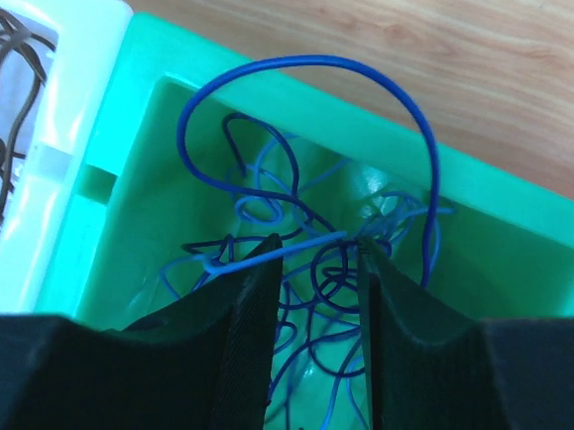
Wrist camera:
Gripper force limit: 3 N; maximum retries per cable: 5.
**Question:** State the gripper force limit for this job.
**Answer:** The gripper force limit is 3 N.

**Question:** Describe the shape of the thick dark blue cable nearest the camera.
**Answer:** A curved arch

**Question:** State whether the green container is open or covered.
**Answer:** The green container is open at the top.

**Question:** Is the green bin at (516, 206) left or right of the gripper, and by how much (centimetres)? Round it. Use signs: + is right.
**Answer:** 5

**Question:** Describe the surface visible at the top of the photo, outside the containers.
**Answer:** It is a light brown surface with a wood grain.

